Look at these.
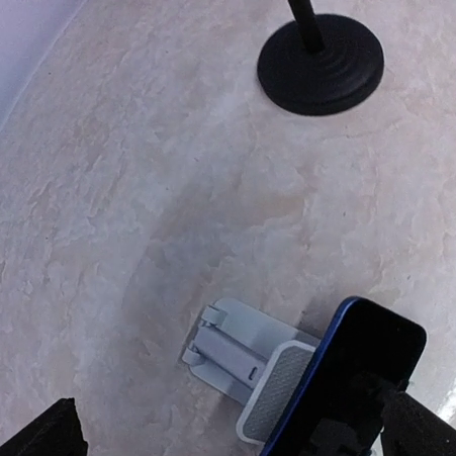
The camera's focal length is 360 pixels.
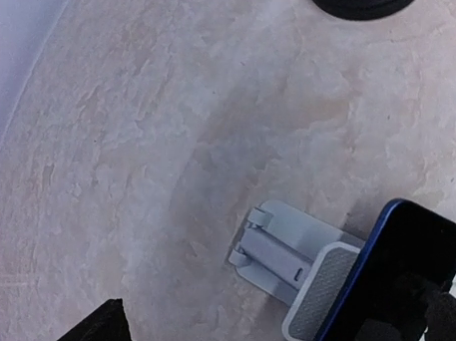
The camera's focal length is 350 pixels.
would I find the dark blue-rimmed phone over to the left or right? right
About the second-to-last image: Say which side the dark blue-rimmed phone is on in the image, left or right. right
